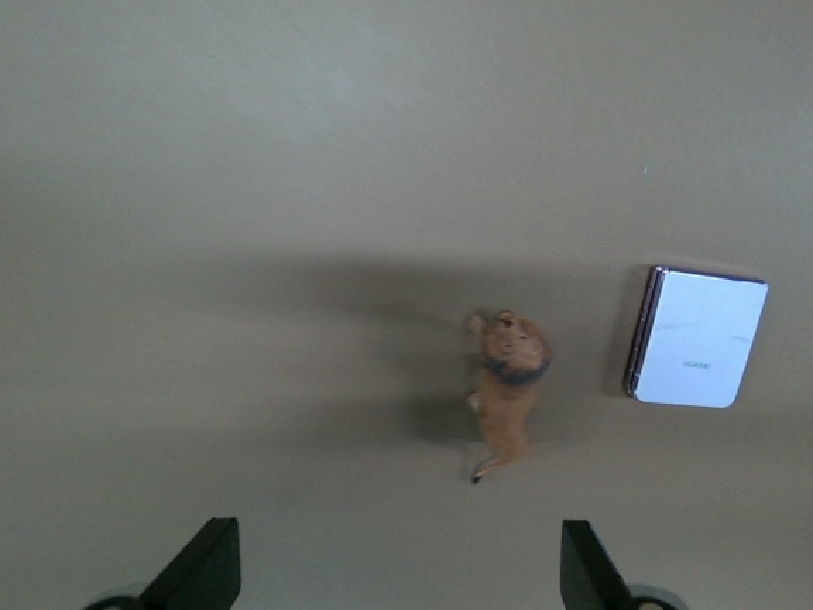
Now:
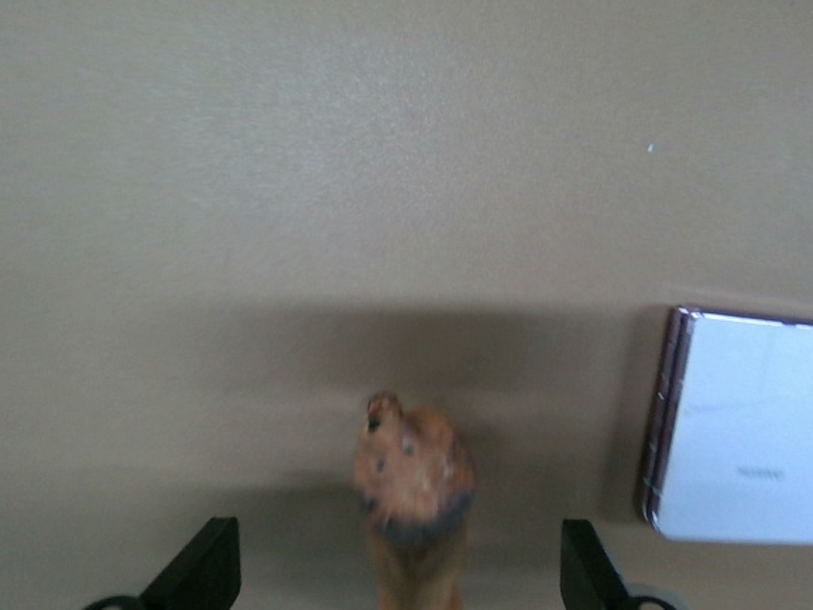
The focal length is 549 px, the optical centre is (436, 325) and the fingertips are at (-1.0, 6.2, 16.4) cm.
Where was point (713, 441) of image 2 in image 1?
[670, 346]
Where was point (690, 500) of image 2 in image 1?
[655, 380]
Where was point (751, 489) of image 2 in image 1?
[690, 374]
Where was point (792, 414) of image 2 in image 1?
[717, 331]
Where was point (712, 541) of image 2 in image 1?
[667, 404]
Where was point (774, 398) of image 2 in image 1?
[707, 322]
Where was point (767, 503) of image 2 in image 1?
[699, 382]
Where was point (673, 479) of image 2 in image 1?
[646, 367]
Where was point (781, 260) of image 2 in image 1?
[718, 239]
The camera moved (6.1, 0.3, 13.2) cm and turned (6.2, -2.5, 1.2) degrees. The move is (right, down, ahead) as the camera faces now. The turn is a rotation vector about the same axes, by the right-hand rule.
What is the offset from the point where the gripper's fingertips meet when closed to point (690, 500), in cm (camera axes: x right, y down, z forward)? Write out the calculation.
Match in image 1: (655, 380)
Lens distortion: small
Corrected for the turn = (655, 380) rotated by (-6.2, 2.5, -1.2) degrees = (689, 437)
Disparity in y = 437 - 500 = -63 px
Pixels from centre = 437 - 325 = 112 px
Depth = (focal length * move down - pixels from centre * move ahead) / disparity = (549 * 0.3 - 112 * 13.2) / (-63) = (164.7 - 1478.4) / (-63) = -1313.7 / (-63) = 20.9 cm
Right of the camera = (x - centre x) * depth / focal length = (690 - 436) * 20.9 / 549 = 9.7 cm
Down from the camera = (y - centre y) * depth / focal length = (500 - 325) * 20.9 / 549 = 6.7 cm
Offset = (right, down, depth) - fingertips = (9.7, 6.7, 20.9) - (-1.0, 6.2, 16.4) = (10.7, 0.5, 4.5) cm
Is that point where the fingertips would close? no
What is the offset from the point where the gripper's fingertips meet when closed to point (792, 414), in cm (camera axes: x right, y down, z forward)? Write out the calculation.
Match in image 1: (717, 331)
Lens distortion: small
Corrected for the turn = (717, 331) rotated by (-6.2, 2.5, -1.2) degrees = (751, 385)
Disparity in x = 751 - 792 = -41 px
Pixels from centre = 751 - 436 = 315 px
Depth = (focal length * move right - pixels from centre * move ahead) / disparity = (549 * 6.1 - 315 * 13.2) / (-41) = (3348.9 - 4158) / (-41) = -809.1 / (-41) = 19.7 cm
Right of the camera ~ 12.9 cm
Down from the camera ~ 3.3 cm
Offset = (right, down, depth) - fingertips = (12.9, 3.3, 19.7) - (-1.0, 6.2, 16.4) = (13.9, -2.9, 3.3) cm
Is that point where the fingertips would close? no
